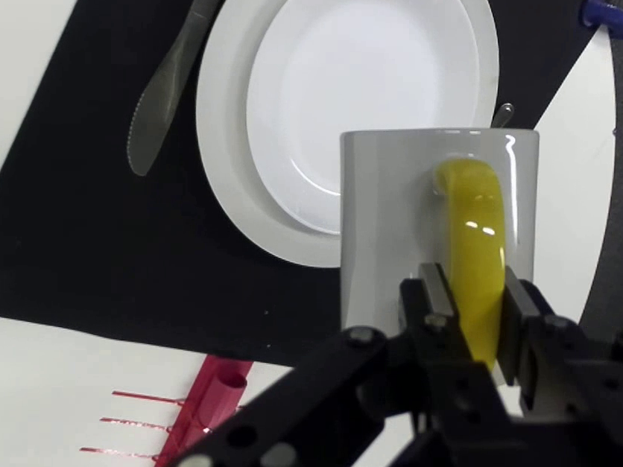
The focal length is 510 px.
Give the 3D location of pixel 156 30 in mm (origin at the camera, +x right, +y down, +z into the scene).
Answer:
(-87, -115, 301)

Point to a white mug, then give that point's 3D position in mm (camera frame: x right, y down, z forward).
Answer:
[381,214], at (25, -7, 177)

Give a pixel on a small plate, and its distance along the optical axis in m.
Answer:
[358,80], 0.356 m

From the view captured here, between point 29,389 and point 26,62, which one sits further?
point 29,389

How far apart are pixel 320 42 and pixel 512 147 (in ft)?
0.640

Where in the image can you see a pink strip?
(206,408)

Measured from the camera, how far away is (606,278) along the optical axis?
224.7 cm

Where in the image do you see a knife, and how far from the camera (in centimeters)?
(160,106), 32.0 centimeters

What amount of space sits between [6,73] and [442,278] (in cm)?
25.5

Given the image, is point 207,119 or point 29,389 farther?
point 29,389

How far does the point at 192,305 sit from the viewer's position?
390mm

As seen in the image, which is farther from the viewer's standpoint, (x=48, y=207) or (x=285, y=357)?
(x=285, y=357)

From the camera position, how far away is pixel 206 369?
422 mm

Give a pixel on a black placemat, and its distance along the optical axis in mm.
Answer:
(119, 267), 353 mm

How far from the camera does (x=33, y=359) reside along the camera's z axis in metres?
0.356

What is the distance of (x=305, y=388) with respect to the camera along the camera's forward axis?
0.104m

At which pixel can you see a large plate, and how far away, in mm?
[222, 118], 312 mm

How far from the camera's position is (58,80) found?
0.959 feet

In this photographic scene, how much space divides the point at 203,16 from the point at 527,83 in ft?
0.963

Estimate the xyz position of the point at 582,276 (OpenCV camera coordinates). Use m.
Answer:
(0.359, 0.057, 0.642)

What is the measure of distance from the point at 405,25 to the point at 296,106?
98 millimetres

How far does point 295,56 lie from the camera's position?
0.323 meters

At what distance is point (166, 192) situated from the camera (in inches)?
13.54
